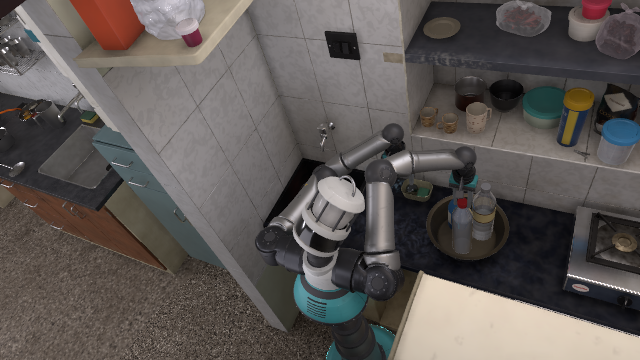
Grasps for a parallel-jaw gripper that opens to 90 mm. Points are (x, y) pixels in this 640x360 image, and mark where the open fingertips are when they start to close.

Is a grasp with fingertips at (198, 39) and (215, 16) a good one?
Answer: No

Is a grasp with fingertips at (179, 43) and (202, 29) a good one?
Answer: Yes

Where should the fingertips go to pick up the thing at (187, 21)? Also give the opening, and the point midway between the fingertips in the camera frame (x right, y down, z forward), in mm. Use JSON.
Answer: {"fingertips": [[176, 42], [206, 30]], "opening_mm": 70, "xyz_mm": [-281, -315, 993]}

